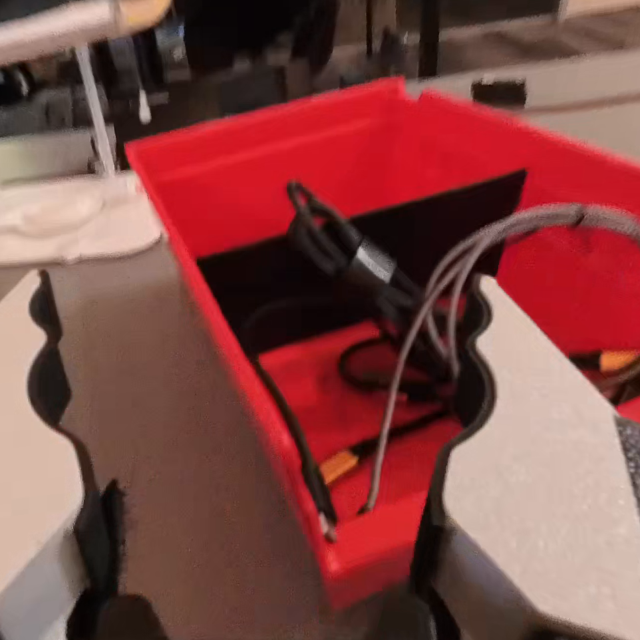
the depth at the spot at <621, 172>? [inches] ~10.6 inches
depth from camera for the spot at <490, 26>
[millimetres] ~3904 millimetres
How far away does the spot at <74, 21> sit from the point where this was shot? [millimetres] ~405 millimetres
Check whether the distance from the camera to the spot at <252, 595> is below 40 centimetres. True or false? true
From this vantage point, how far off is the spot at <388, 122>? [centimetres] ~41.0 centimetres
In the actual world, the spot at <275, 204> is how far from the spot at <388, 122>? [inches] ~4.1 inches
